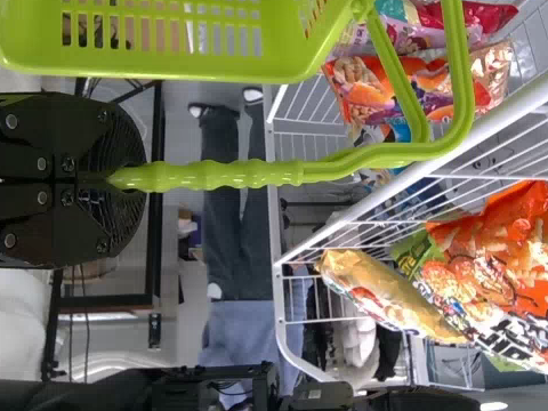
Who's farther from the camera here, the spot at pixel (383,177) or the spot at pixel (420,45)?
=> I'd go with the spot at pixel (383,177).
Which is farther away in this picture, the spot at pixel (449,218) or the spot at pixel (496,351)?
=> The spot at pixel (496,351) lies farther out.
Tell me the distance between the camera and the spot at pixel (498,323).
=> About 0.517 m.
